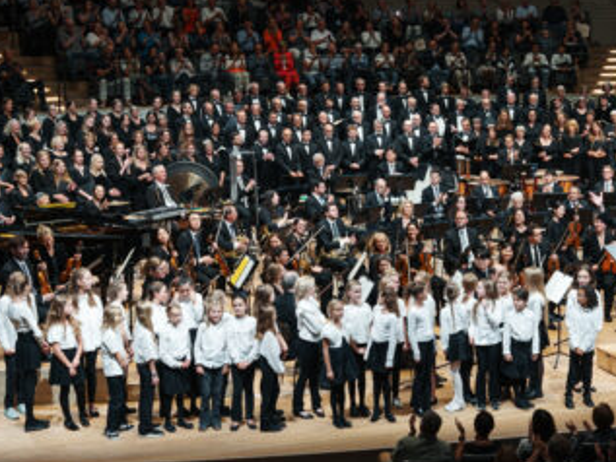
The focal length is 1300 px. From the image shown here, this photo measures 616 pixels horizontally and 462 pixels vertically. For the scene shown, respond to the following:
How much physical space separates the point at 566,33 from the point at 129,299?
13786mm

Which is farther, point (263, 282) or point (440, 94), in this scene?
point (440, 94)

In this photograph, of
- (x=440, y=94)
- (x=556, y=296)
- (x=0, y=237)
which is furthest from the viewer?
(x=440, y=94)

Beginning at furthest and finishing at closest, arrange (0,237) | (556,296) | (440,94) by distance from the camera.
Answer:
1. (440,94)
2. (0,237)
3. (556,296)

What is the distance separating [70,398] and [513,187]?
7.17 metres

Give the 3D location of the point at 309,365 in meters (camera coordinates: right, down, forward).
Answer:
(0.02, 1.27, 12.25)

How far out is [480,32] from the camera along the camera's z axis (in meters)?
24.9

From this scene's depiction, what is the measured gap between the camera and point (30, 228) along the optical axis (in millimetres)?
15087

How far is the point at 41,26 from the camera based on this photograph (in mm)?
23598

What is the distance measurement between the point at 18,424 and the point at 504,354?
462 centimetres

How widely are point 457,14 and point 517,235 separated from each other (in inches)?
472

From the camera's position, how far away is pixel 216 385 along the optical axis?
12.1 m

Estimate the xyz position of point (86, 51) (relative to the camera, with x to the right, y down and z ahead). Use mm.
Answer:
(-3764, -3078, 22574)

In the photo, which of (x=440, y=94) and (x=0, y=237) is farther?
(x=440, y=94)

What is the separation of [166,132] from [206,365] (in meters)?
6.57

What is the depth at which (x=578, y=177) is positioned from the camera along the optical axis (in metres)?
18.3

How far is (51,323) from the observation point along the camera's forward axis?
12.0 metres

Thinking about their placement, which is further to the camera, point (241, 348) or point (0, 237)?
point (0, 237)

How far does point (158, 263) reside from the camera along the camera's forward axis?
41.9ft

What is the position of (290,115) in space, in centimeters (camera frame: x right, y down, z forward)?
(-26, -179, 2017)

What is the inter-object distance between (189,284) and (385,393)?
6.79 feet

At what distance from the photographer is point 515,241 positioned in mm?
14664

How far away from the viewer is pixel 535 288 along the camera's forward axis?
12.5m
